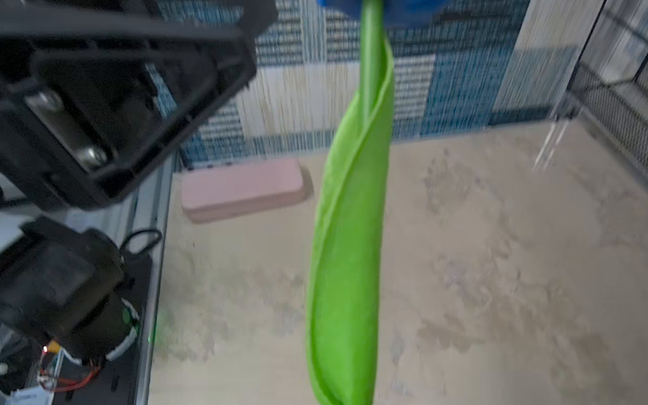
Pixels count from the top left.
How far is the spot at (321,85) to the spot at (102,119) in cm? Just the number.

48.7

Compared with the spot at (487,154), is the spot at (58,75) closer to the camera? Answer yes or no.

yes

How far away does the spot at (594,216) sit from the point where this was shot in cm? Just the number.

48.7

